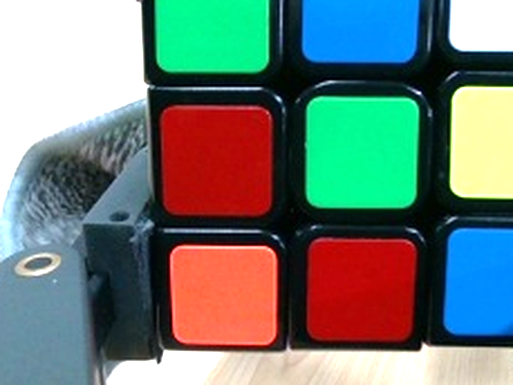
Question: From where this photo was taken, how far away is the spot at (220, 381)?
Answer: approximately 218 mm

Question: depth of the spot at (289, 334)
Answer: approximately 81 mm

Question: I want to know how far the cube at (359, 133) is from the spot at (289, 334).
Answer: approximately 35 mm

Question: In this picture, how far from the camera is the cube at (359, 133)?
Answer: approximately 72 mm

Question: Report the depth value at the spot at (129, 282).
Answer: approximately 78 mm

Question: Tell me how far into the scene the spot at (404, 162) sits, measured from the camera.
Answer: approximately 72 mm

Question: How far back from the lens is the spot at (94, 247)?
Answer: approximately 78 mm

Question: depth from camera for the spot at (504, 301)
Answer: approximately 74 mm

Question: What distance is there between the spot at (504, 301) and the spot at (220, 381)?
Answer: approximately 168 mm

